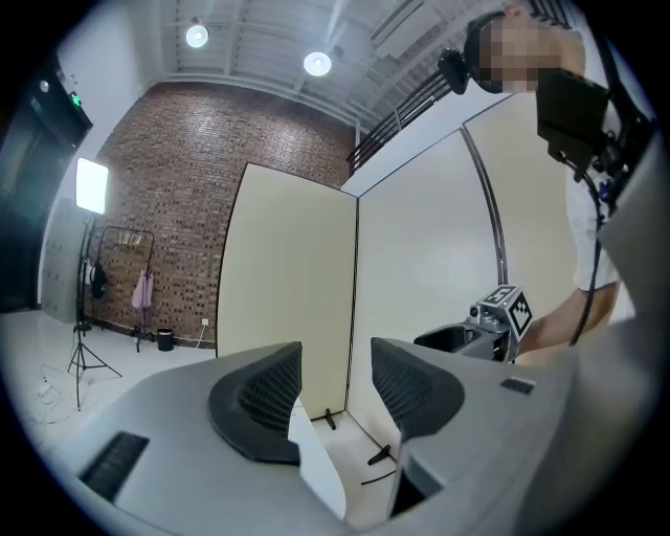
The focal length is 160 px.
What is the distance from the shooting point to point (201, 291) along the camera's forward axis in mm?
1794

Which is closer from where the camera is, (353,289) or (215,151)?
(353,289)

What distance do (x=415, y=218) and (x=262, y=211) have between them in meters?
0.872

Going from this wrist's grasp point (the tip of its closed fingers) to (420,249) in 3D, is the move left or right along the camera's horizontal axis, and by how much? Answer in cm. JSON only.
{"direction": "right", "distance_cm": 38.5}

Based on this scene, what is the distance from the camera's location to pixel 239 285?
2.619 ft

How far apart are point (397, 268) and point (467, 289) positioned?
376mm

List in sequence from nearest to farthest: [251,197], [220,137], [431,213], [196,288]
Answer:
[431,213] < [251,197] < [196,288] < [220,137]

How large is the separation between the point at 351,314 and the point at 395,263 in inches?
20.27

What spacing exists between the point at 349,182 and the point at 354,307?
2.481 meters

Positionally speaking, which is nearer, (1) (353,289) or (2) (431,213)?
(2) (431,213)

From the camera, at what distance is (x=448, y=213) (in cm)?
58.3

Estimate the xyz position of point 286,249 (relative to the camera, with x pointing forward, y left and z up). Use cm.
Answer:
(94.7, 31.6, 8.5)

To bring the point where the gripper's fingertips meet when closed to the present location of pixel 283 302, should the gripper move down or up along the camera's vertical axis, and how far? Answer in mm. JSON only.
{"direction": "down", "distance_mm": 178}

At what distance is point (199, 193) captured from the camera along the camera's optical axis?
6.059ft

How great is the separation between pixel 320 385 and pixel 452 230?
1223 mm

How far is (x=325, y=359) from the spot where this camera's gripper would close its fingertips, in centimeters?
107.6

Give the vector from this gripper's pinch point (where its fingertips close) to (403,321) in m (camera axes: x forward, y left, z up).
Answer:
(0.625, -0.321, -0.240)

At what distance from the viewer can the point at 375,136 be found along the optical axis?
2526mm

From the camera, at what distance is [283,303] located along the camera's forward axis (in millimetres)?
907

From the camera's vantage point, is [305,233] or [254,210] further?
[305,233]

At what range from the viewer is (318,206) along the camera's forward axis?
1.079m

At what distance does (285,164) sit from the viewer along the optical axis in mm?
2547

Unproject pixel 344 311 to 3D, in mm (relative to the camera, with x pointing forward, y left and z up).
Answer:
(1099, -51, -342)

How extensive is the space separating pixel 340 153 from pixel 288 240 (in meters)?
3.227

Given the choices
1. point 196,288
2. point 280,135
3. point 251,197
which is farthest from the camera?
point 280,135

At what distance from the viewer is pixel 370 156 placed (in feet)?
8.764

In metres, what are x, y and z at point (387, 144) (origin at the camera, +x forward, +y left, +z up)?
(1.907, -0.716, 1.699)
